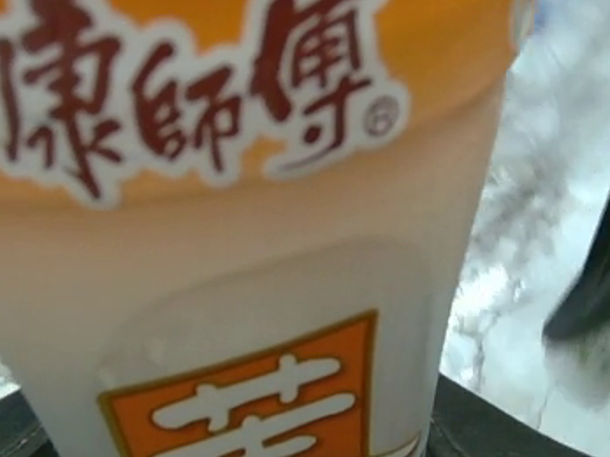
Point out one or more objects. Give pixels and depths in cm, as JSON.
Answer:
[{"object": "bottle", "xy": [229, 169], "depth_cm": 5.0}]

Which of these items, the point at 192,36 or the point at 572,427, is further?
the point at 572,427

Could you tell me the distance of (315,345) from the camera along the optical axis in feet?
0.205

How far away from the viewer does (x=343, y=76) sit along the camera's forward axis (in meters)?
0.049

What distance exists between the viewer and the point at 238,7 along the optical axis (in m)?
0.045

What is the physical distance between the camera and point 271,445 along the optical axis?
68mm

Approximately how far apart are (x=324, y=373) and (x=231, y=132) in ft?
0.089

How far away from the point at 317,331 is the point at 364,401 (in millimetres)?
13

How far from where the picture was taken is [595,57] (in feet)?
1.636

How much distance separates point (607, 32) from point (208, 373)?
531 mm

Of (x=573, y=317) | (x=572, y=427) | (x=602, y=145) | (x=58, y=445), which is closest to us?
(x=58, y=445)

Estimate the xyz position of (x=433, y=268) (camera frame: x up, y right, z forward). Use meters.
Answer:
(-0.004, 0.012, 0.064)

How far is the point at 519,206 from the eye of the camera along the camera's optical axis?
1.402ft

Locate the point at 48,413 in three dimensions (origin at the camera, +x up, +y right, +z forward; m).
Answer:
(-0.018, -0.025, 0.065)

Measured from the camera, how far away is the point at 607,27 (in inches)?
20.29

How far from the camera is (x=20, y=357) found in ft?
0.198

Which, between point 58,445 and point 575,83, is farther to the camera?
point 575,83

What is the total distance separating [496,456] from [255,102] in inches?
1.97
